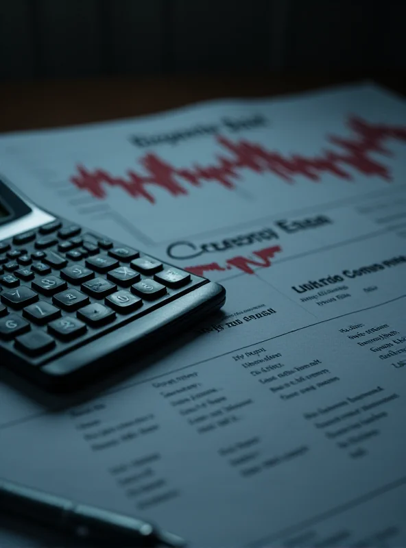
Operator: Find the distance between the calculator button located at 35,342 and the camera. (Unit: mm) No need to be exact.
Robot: About 359 millimetres from the camera.
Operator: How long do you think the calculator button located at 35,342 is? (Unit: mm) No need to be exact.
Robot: close to 14 millimetres
